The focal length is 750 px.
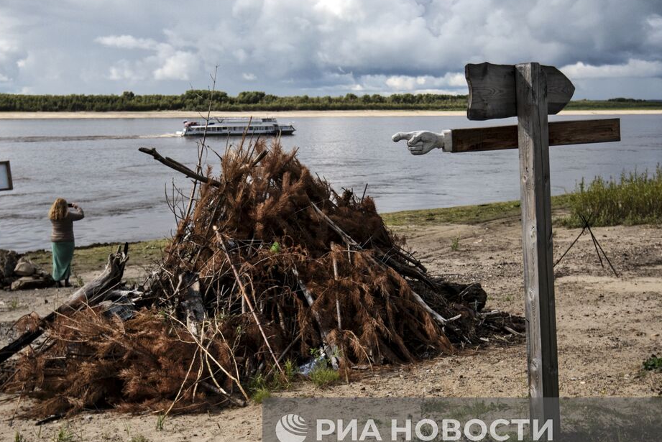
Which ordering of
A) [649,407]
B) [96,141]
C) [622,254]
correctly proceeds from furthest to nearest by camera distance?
1. [96,141]
2. [622,254]
3. [649,407]

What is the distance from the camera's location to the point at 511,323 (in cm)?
748

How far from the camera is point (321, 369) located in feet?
20.0

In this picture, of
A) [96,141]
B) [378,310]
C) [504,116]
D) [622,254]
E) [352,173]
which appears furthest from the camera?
[96,141]

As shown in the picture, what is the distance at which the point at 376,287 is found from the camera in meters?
6.66

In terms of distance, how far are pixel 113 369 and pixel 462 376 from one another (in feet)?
9.37

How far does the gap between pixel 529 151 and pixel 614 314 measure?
4.55m

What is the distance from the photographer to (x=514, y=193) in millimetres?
31440

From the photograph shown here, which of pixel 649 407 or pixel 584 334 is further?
pixel 584 334

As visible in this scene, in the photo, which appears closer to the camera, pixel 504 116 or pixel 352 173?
pixel 504 116

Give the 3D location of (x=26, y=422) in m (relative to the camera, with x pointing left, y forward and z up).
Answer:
(2.47, 5.92, -1.65)

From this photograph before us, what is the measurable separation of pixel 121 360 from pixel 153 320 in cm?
48

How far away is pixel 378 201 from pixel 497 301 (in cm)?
1975

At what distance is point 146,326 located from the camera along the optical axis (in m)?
6.48

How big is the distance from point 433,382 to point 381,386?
0.40 meters

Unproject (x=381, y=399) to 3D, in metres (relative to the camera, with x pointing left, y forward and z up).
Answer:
(-0.36, 5.45, -1.29)

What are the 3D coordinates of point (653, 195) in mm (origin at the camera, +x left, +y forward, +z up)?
(-6057, 14814, 475)

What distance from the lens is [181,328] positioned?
6489 millimetres

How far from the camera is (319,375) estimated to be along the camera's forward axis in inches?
236

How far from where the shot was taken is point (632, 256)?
1138 centimetres

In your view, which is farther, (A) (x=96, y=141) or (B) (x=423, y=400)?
(A) (x=96, y=141)

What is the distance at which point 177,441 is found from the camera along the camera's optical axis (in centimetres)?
518

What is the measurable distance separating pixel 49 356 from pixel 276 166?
2753 mm
